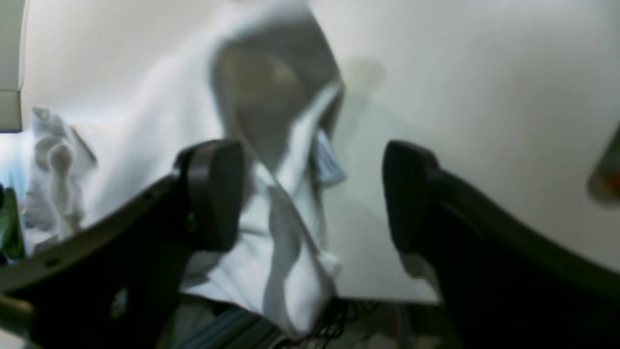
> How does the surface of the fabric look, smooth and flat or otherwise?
The fabric looks rumpled, with soft folds and creases.
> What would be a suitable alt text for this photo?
Two dark gripper fingers reach over a crumpled grey cloth on a pale tabletop.
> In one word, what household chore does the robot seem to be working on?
Folding
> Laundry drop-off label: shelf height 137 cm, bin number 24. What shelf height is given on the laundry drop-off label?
The label gives a shelf height of 137 cm.
> How far does the point at pixel (160, 127) lie from the point of view of this shot?
It's 0.135 meters away.
